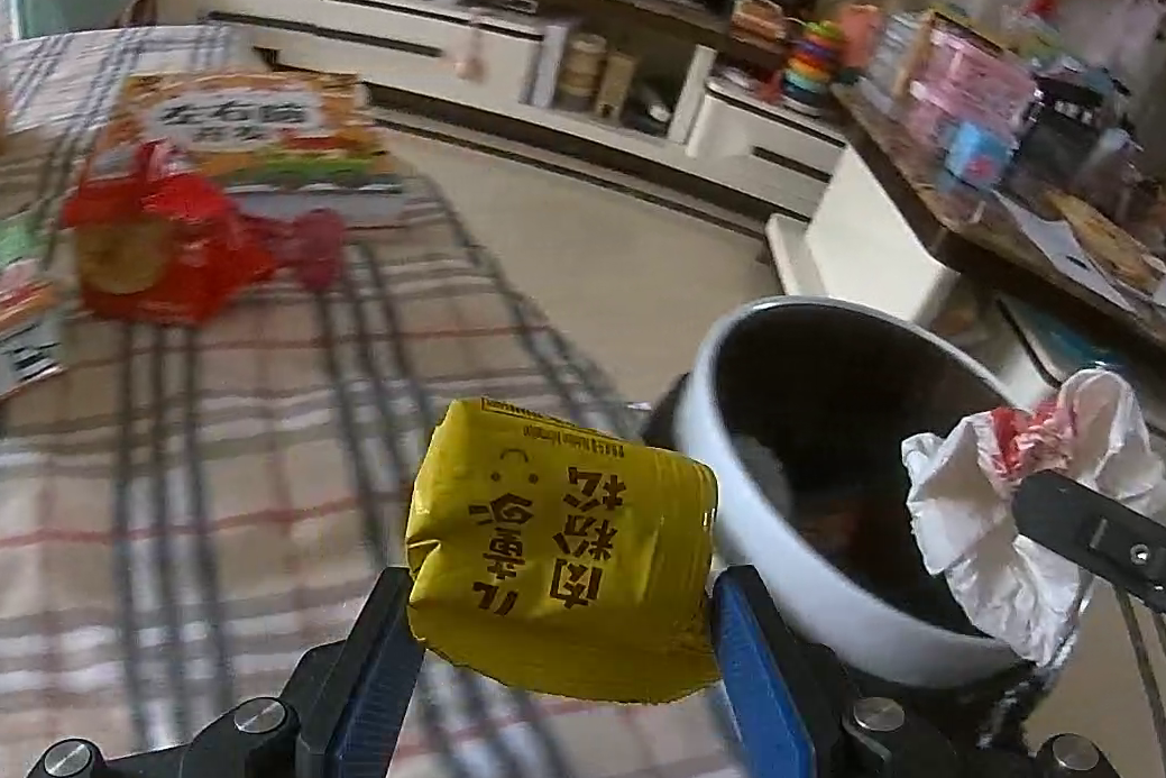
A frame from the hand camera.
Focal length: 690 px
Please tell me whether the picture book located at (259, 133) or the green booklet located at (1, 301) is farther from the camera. The picture book.
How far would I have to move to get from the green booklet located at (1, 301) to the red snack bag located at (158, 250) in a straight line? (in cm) 6.4 cm.
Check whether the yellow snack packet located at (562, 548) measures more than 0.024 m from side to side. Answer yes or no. Yes.
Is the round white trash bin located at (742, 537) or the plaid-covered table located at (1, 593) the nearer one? The plaid-covered table.
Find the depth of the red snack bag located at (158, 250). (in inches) 8.4 in.
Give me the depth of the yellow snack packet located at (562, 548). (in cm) 10.8 cm.
